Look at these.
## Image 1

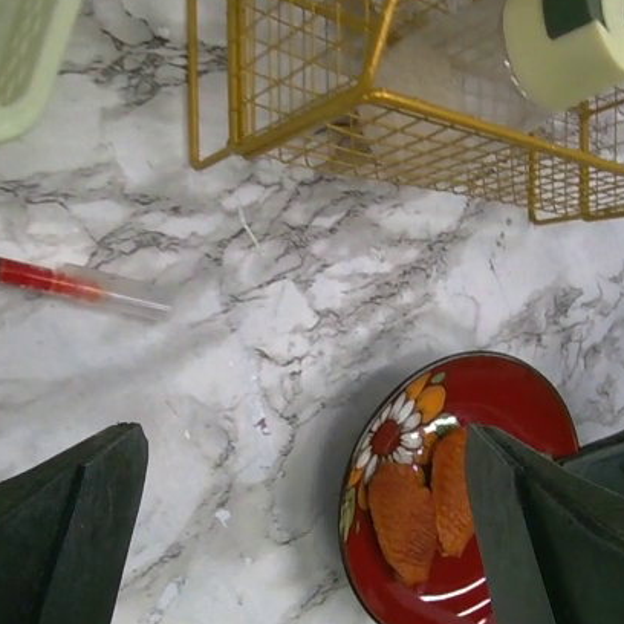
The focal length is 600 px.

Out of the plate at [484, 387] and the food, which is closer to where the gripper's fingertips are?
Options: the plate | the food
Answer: the food
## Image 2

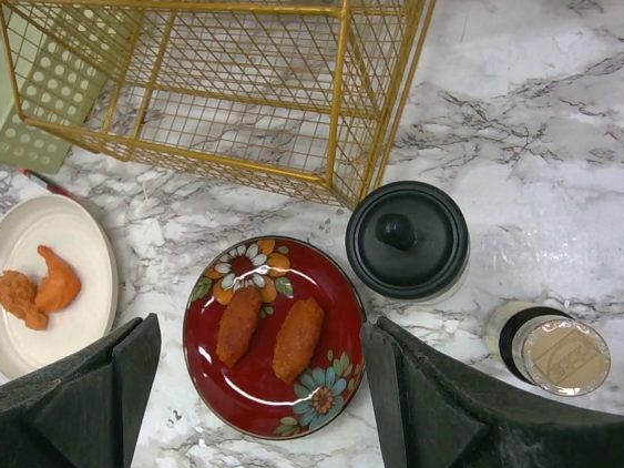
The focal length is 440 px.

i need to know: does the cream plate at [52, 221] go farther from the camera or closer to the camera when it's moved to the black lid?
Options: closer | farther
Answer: closer
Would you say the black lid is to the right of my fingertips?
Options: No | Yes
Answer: Yes
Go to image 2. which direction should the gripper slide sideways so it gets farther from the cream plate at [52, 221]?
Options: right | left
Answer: right
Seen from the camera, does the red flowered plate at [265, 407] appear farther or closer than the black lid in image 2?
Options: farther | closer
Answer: farther
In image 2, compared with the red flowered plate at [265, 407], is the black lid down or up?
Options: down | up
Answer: up
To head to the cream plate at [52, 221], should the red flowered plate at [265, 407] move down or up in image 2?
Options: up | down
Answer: up
